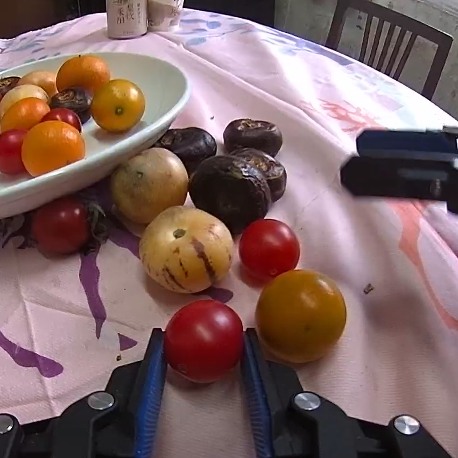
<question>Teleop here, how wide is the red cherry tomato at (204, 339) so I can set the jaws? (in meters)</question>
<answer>0.027m or so.</answer>
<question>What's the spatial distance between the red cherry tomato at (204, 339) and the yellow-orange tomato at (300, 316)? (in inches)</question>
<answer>The distance is about 1.4in.</answer>
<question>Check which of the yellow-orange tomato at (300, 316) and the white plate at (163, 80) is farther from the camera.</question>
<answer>The white plate, by depth.</answer>
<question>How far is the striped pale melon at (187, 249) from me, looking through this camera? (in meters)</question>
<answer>Around 0.132m.</answer>
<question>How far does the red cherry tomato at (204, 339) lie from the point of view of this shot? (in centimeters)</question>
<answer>It's 10.7cm away.</answer>
